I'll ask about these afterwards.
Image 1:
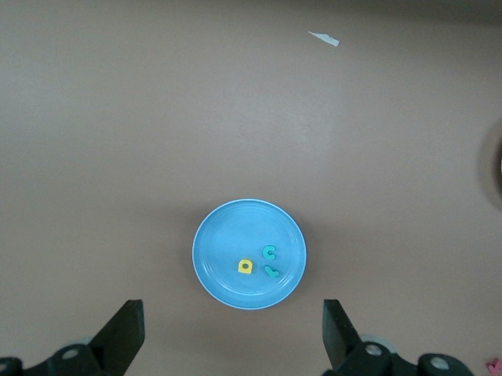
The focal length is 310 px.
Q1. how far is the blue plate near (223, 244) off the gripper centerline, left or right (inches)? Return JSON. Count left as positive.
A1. {"left_in": 1.7}

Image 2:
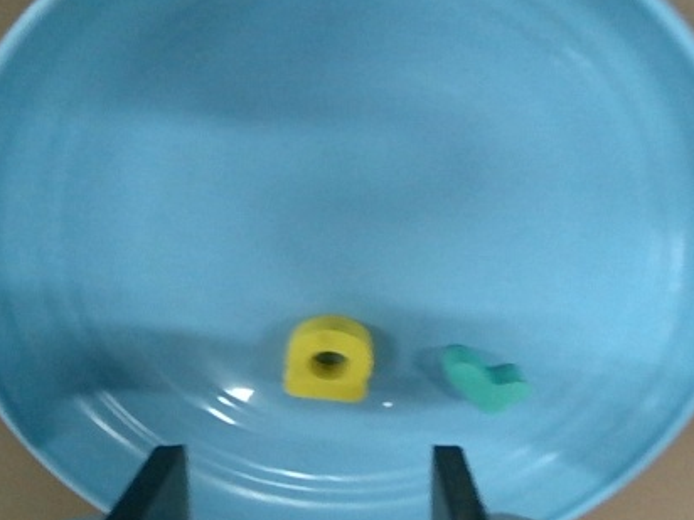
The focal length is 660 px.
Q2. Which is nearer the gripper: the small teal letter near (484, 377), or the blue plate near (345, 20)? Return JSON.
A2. {"estimate": "small teal letter"}

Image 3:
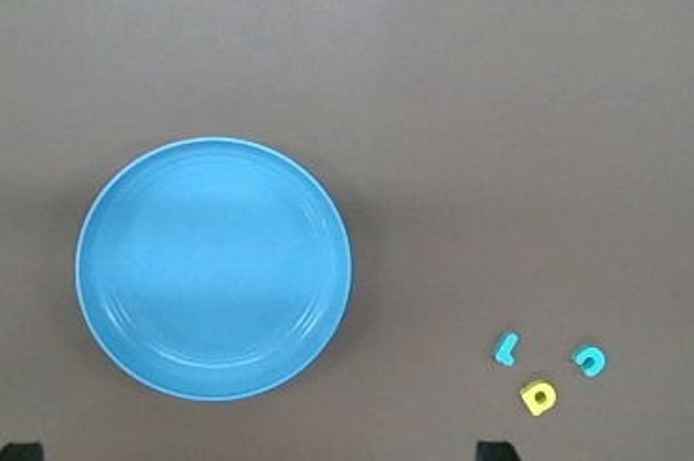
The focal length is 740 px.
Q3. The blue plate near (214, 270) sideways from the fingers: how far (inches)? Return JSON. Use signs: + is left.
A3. {"left_in": 2.4}

